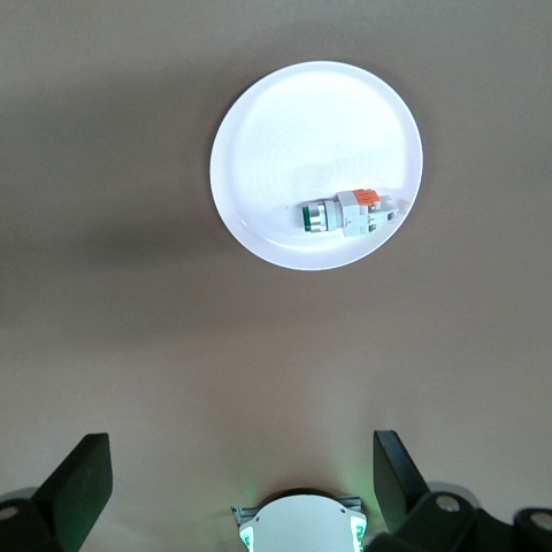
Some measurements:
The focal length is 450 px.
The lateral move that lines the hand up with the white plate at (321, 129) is 5.6 centimeters to the right.
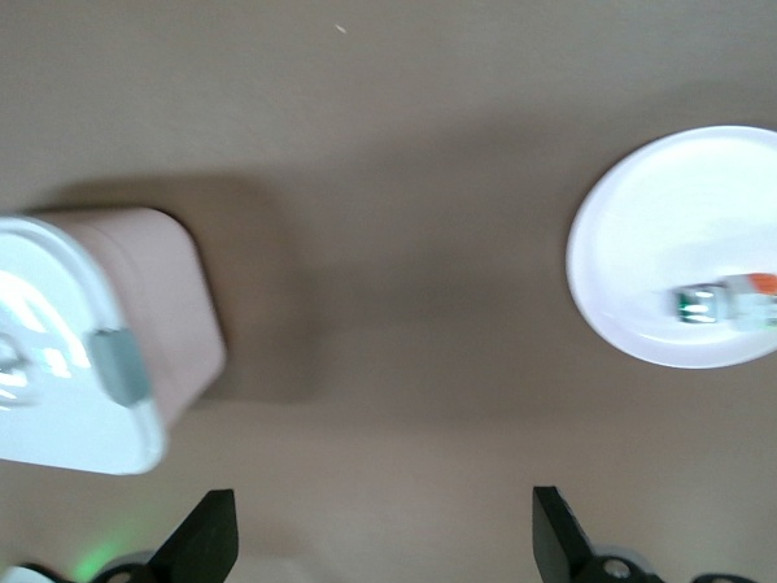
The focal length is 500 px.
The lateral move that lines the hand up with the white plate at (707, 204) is 22.2 centimeters to the right.
